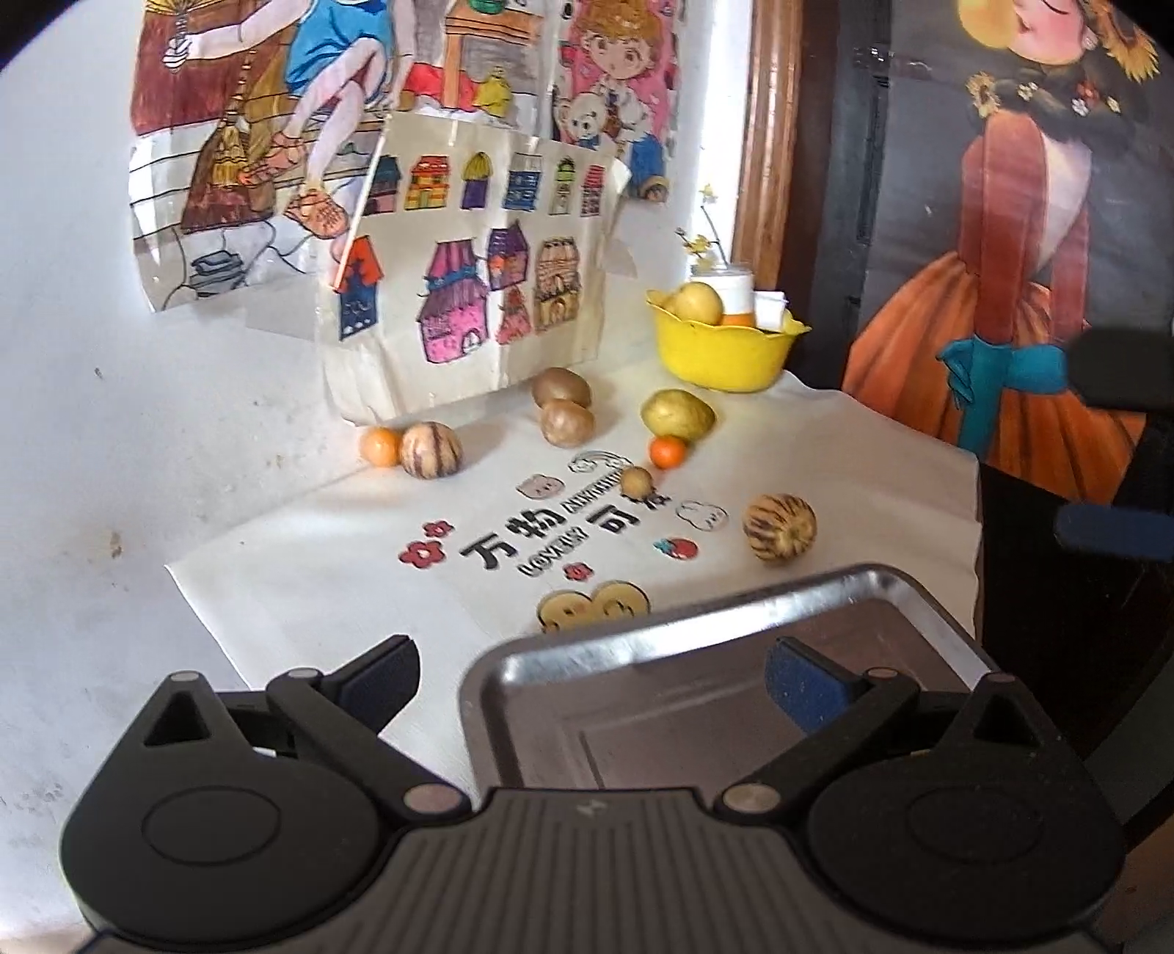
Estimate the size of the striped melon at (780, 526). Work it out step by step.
Physical size ≈ 4.8 cm
Edge pixels: (780, 494), (780, 562)
Apparent size = 562 - 494 = 68 px
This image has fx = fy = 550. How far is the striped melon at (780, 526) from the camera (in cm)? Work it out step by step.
Depth = focal length · physical size / apparent size = 550 · 4.8 / 68 = 38.8 cm
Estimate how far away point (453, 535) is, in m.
0.38
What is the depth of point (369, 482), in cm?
43.1
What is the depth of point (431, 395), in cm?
46.7
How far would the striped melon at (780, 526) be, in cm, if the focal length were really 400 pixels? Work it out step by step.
Depth = focal length · physical size / apparent size = 400 · 4.8 / 68 = 28.2 cm
